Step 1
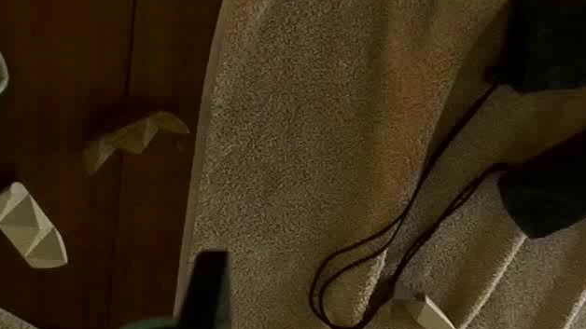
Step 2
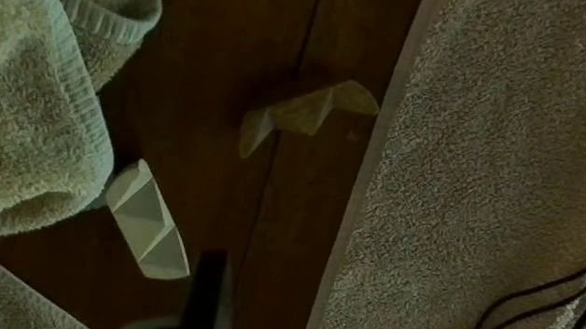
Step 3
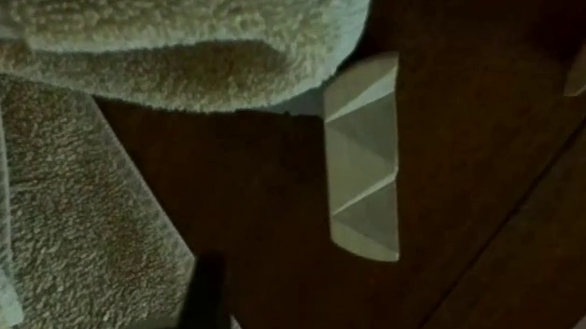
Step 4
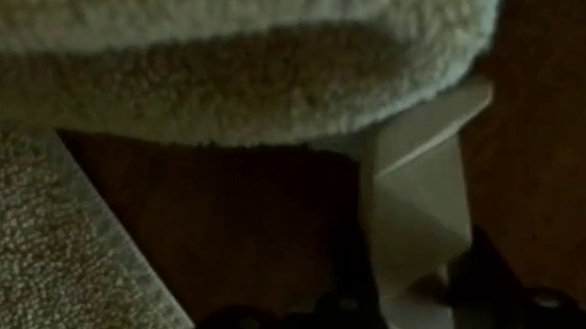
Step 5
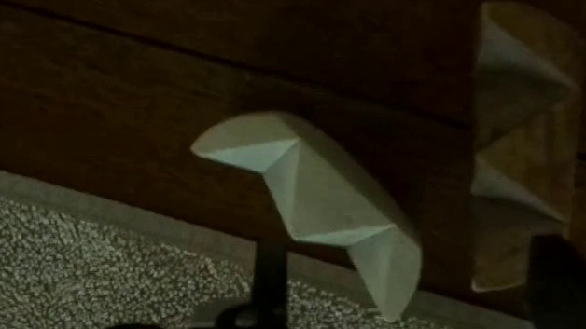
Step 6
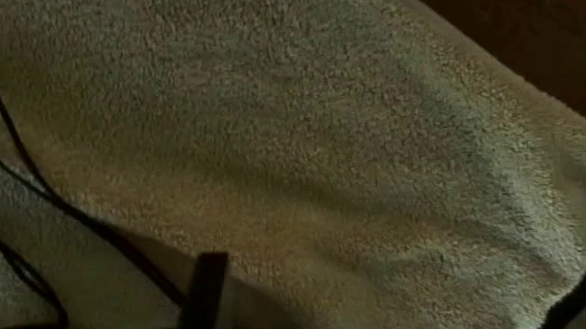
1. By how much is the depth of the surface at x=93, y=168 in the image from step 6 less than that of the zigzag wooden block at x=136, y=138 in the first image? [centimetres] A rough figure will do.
11 centimetres
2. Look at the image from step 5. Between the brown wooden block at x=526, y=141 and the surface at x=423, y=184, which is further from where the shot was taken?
the surface at x=423, y=184
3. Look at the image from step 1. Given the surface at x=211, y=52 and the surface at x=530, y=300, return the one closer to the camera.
the surface at x=211, y=52
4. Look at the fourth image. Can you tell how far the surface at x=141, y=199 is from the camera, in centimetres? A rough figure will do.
17 centimetres
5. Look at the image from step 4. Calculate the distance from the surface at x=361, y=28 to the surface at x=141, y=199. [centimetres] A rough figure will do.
8 centimetres
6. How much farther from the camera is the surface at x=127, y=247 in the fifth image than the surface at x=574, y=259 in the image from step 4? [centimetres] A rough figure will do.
3 centimetres
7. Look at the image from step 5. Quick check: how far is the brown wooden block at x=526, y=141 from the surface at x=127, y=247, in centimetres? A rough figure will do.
13 centimetres
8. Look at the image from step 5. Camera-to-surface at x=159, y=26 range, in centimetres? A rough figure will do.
20 centimetres
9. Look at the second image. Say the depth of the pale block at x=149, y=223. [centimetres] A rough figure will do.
36 centimetres
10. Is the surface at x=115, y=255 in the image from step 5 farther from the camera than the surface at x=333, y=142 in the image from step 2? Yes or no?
no
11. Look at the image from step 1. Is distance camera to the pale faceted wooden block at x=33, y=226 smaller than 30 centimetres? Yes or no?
no
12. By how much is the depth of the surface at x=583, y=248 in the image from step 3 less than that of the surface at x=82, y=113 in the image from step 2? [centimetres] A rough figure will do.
6 centimetres
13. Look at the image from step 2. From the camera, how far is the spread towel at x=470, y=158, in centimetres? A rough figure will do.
40 centimetres
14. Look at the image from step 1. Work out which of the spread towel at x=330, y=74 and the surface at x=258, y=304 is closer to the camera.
the spread towel at x=330, y=74
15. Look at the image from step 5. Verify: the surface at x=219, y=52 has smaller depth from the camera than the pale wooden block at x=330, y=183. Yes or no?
no
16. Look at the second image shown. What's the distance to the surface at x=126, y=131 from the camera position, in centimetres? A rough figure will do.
36 centimetres
